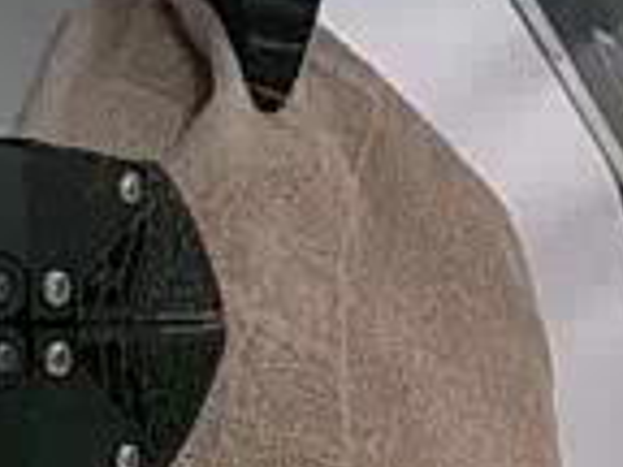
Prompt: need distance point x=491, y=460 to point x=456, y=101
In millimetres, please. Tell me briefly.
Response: It's about 317 millimetres.

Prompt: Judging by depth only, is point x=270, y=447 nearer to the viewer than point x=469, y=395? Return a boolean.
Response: true

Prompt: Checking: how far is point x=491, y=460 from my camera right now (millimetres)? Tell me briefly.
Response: Maybe 256 millimetres.

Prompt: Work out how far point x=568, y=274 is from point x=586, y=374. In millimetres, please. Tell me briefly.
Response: My estimate is 84 millimetres.

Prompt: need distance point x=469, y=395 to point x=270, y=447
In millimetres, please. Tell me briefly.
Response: Estimated: 75 millimetres.

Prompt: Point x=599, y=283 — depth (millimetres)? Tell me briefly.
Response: Approximately 658 millimetres.

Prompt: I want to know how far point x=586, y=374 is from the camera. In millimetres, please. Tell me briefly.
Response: Its depth is about 534 millimetres.

